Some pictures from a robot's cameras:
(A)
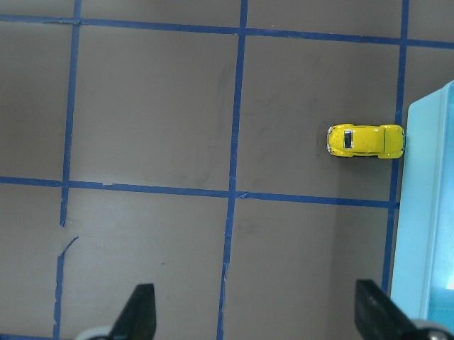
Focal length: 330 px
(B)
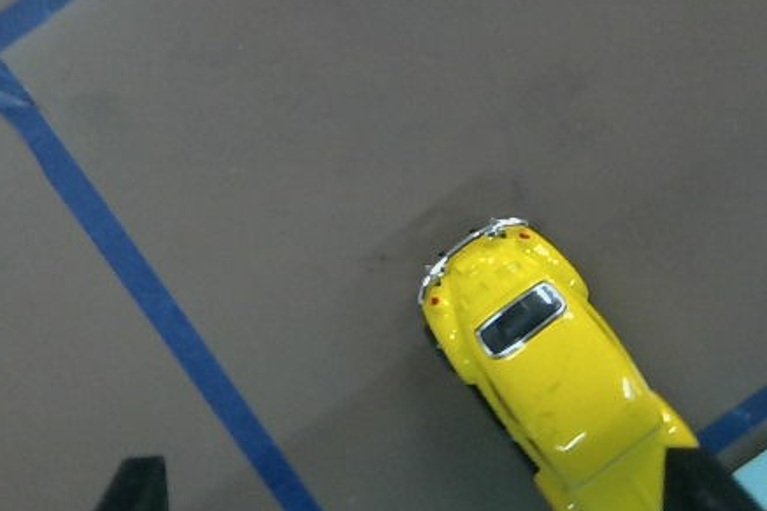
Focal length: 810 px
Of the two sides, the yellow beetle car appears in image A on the right.
